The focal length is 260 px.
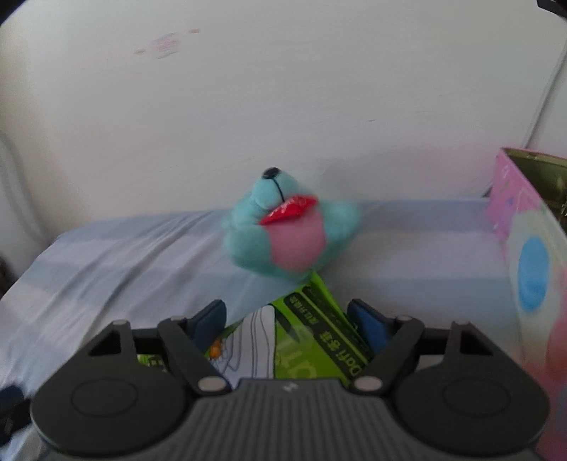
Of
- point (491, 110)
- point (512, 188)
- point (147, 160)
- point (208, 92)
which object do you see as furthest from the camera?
point (147, 160)

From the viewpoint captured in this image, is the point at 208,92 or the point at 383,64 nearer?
the point at 383,64

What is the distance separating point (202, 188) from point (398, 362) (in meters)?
0.314

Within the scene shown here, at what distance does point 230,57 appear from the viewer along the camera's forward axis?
21.5 centimetres

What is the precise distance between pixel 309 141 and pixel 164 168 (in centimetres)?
19.6

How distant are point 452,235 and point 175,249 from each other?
0.850 ft

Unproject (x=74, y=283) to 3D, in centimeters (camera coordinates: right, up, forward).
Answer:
(-26.1, -4.6, 24.0)

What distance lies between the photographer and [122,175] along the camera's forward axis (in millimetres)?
338

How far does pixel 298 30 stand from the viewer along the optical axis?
0.615 ft

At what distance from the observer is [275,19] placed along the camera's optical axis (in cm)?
18.3

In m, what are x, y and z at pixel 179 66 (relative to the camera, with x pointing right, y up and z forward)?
(-0.123, 0.198, 0.226)

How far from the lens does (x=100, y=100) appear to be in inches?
10.29

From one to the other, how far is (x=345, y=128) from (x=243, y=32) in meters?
0.144

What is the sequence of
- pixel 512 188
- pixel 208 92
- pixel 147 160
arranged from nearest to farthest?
1. pixel 512 188
2. pixel 208 92
3. pixel 147 160

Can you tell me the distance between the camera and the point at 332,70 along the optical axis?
0.208 meters

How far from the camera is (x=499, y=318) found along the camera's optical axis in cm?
12.0

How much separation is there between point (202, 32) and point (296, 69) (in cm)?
11.2

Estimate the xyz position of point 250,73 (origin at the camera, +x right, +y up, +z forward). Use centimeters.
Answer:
(-4.0, 17.2, 22.4)

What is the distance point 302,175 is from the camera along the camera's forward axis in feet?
0.934

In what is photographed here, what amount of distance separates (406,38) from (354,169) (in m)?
0.150

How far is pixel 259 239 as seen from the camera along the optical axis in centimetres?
16.0
